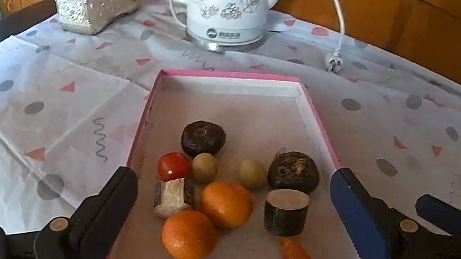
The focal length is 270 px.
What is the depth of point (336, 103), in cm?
36.0
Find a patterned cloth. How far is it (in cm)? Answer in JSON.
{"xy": [21, 104], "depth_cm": 27.9}
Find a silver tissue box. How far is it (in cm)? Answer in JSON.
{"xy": [94, 3], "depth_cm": 44.3}
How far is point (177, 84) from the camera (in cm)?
33.8
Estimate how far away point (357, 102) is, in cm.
36.6
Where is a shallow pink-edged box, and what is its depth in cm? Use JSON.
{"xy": [232, 81], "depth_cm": 34.2}
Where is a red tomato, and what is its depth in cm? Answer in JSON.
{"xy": [174, 167], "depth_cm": 21.5}
